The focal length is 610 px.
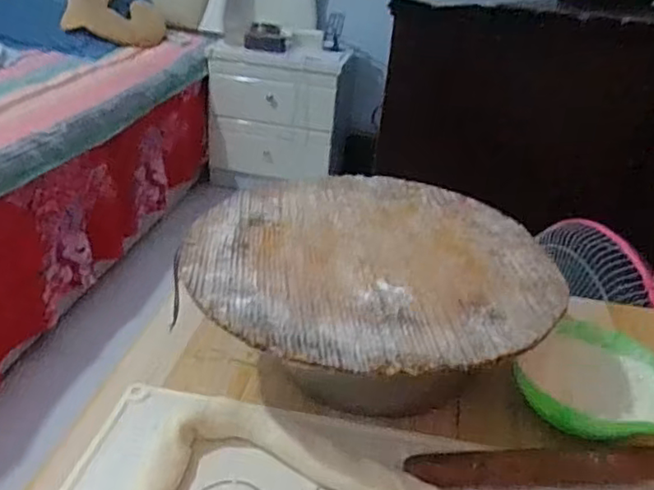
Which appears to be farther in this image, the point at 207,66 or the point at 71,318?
the point at 207,66

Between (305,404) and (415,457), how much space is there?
124 millimetres

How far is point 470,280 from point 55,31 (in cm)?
180.6

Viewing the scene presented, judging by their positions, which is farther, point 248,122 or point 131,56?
point 248,122

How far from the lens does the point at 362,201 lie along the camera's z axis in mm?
708

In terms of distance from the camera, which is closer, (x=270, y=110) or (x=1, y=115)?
(x=1, y=115)

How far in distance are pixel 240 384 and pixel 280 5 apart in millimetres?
1961

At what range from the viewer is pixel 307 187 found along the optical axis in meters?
0.736

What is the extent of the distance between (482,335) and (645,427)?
6.54 inches

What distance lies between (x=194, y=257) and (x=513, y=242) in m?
0.328

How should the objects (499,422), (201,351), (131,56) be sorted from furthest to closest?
1. (131,56)
2. (201,351)
3. (499,422)

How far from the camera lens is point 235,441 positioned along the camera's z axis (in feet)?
1.770

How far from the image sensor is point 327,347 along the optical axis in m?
0.472

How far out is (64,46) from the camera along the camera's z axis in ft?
6.206

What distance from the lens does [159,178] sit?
1797 millimetres

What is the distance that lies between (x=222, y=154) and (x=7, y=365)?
3.453ft

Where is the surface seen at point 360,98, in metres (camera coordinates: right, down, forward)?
(0.127, -0.552, 2.303)

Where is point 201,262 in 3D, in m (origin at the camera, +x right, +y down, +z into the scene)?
(-0.118, 0.017, 0.574)

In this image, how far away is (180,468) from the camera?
50.6 cm

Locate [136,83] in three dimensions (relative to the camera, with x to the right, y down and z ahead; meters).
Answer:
(-0.500, -0.424, 1.608)

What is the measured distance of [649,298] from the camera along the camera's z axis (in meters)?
0.847

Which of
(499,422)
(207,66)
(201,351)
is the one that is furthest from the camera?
(207,66)

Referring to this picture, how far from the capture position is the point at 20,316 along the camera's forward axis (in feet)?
4.303
